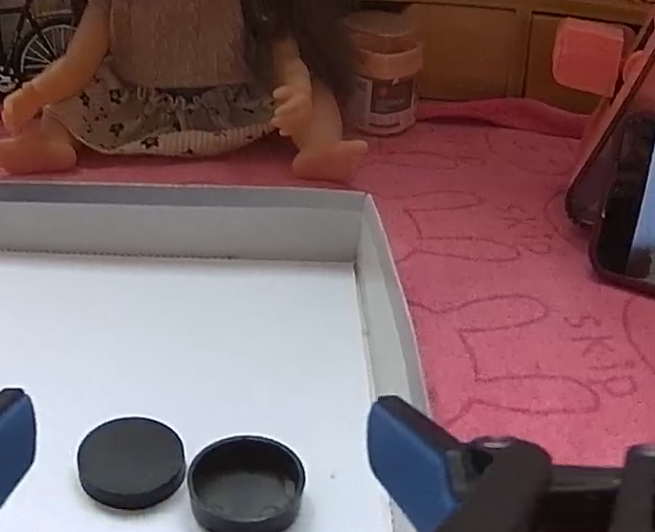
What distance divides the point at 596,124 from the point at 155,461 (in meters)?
0.301

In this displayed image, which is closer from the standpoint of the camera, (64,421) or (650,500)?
(650,500)

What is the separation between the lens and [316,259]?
1.050 ft

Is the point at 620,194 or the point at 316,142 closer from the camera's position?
the point at 620,194

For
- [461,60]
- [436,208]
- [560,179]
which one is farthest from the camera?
[461,60]

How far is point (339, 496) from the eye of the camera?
21.1 centimetres

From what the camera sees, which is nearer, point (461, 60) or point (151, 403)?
point (151, 403)

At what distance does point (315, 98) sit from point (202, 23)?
80 mm

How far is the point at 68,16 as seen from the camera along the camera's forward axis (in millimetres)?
476

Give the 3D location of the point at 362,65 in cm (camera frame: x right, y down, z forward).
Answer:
(2.4, -12.5, 43.8)

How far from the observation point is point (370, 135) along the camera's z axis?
0.459 metres

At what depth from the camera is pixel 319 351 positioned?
0.884 ft

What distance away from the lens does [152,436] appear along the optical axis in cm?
21.5

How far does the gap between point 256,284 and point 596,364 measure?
0.146 meters

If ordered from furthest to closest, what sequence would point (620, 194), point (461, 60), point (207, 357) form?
point (461, 60) → point (620, 194) → point (207, 357)

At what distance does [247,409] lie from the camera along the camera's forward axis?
240 mm

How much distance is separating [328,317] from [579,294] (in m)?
0.121

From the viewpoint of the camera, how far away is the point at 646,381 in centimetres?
26.5

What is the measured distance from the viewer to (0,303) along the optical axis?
275 millimetres

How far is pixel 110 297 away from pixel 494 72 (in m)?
0.337

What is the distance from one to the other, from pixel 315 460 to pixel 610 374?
4.99 inches

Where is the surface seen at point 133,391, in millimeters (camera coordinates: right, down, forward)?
(-67, 44, 241)

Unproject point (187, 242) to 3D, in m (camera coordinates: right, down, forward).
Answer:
(-0.062, -0.011, 0.314)
